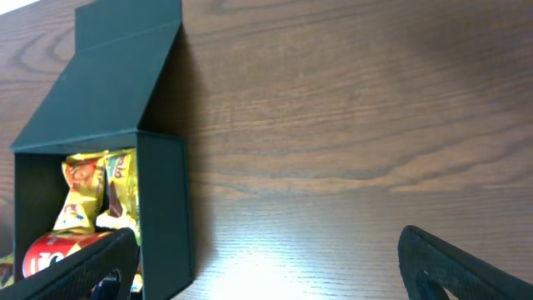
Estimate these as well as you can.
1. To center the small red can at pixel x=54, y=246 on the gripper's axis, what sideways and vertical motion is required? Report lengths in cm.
left: 25.1 centimeters; down: 16.7 centimeters
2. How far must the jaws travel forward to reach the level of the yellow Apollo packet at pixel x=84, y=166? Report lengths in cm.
around 24.8 centimeters
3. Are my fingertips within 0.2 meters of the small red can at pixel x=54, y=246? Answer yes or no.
no
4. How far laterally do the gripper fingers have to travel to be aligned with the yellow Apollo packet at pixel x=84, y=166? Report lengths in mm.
left: 245 millimeters
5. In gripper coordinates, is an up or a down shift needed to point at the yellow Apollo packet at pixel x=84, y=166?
down
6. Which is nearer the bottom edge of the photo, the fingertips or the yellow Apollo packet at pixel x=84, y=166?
the fingertips
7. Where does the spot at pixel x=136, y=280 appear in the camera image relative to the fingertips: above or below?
below
